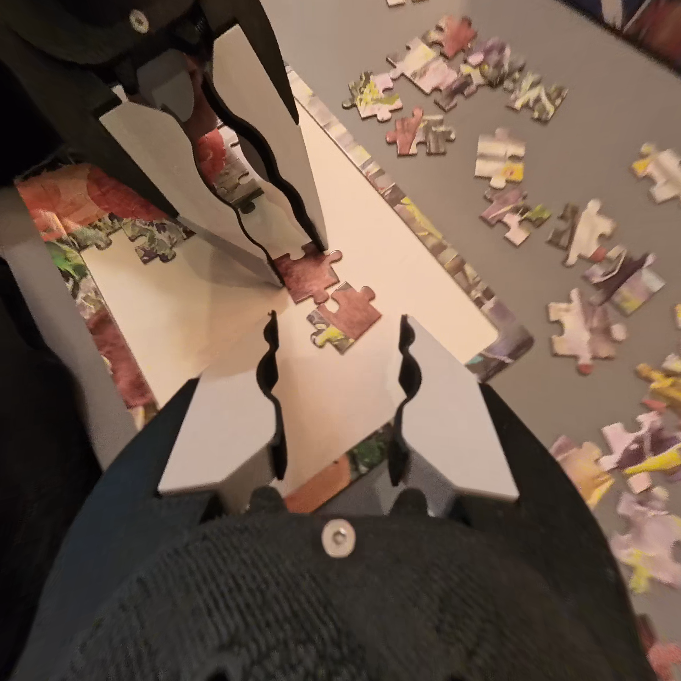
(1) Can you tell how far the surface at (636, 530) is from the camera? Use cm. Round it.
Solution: Around 14 cm.
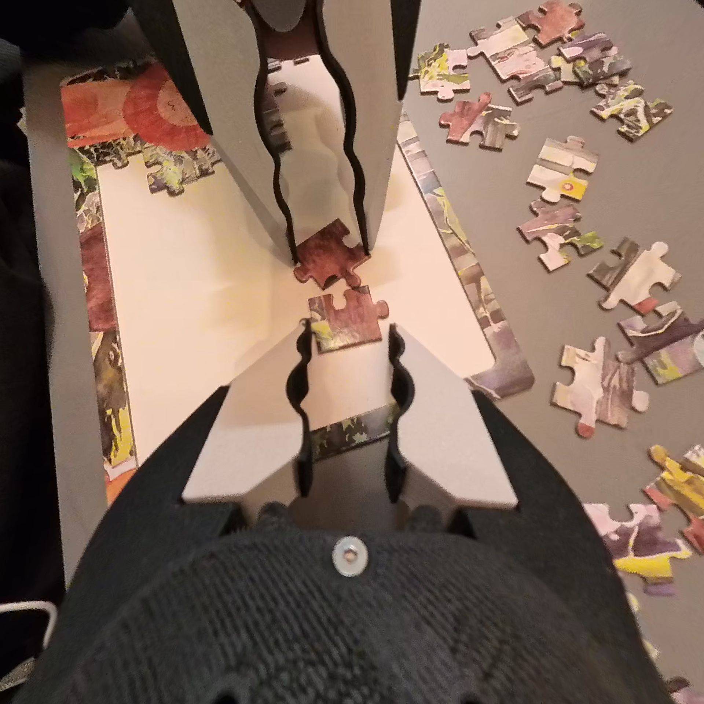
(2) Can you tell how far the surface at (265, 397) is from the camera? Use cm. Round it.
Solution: Around 9 cm.
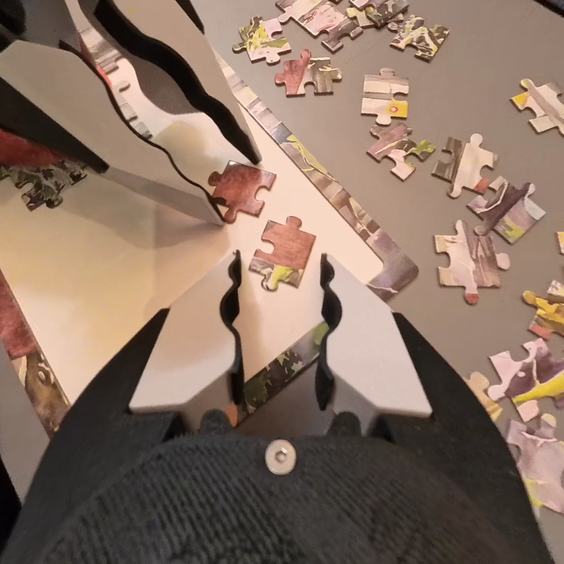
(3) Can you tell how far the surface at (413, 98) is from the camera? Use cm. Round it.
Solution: Around 18 cm.
